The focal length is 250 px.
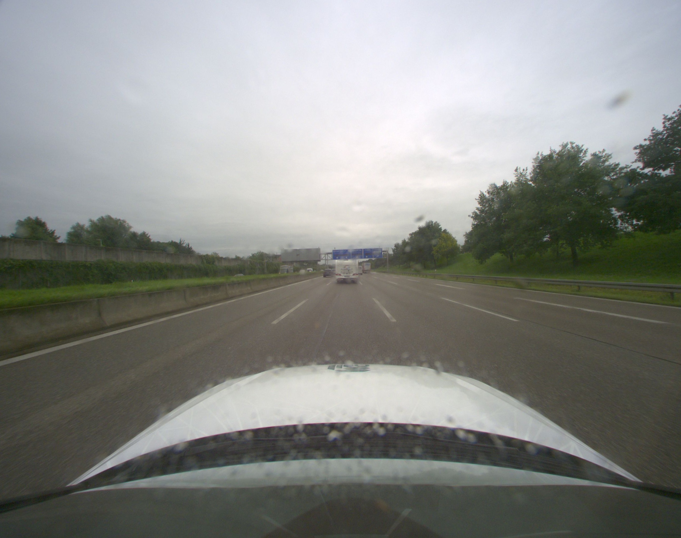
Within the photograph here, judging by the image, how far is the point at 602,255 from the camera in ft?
90.3

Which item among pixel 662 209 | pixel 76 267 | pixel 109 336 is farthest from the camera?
pixel 76 267

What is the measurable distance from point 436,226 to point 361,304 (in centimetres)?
6509

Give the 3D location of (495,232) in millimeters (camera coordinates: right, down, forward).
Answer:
(21271, -4953, 36117)

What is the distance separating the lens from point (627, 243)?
1073 inches

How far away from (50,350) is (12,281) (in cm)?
3672

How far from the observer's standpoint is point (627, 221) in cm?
2412

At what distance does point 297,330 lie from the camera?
6447 mm

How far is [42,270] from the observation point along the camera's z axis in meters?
29.5

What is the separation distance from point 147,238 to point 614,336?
8687cm

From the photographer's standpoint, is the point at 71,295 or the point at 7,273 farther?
the point at 7,273

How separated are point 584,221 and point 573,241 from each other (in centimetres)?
212

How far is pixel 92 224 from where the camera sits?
70.2 metres

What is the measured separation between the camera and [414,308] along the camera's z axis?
379 inches

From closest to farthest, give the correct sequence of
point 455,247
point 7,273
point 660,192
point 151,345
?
point 151,345 → point 660,192 → point 7,273 → point 455,247

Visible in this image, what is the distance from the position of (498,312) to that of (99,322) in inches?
464

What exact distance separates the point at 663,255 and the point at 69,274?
6277cm

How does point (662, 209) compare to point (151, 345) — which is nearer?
point (151, 345)

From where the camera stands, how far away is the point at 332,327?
669 cm

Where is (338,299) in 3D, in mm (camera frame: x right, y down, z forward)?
(-358, 1608, 12922)

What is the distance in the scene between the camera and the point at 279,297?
46.8 ft

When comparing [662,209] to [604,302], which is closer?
[604,302]

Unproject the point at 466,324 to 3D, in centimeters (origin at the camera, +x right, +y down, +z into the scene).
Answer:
(329, 152, 690)
